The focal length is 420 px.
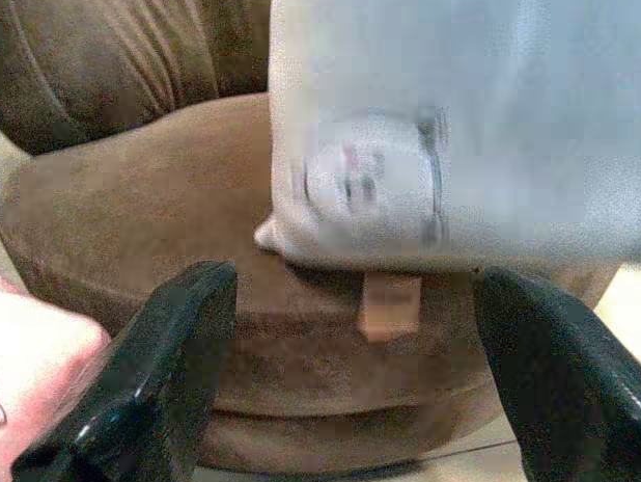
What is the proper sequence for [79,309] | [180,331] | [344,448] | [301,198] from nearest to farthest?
[180,331], [301,198], [79,309], [344,448]

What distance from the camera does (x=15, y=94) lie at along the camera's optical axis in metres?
0.452

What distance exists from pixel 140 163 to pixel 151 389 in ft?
1.343

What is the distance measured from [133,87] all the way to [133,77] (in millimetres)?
13

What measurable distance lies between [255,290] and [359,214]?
12.4cm

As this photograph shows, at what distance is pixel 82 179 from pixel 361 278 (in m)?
0.299

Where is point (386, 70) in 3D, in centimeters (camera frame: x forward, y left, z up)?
(21.5, -3.4, 8.7)

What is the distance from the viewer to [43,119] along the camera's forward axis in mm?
473

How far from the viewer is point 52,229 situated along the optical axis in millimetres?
379

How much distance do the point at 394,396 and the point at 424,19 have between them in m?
0.319

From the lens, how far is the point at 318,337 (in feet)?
1.107

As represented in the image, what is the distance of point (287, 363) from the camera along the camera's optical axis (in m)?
0.359

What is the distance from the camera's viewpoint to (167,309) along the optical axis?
7.3 cm

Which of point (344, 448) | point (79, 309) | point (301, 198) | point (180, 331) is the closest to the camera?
point (180, 331)

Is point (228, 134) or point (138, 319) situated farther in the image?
point (228, 134)

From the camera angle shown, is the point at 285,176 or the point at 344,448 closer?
the point at 285,176

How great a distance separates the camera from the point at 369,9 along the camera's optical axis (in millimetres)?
208

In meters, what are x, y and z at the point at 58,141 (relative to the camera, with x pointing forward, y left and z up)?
(0.494, 0.308, 0.116)

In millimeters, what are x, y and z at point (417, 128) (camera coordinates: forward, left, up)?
(218, -51, 58)

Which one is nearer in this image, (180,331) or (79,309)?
(180,331)

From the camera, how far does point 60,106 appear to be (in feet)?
1.552

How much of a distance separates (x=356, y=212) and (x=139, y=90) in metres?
0.453

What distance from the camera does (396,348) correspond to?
35.5cm
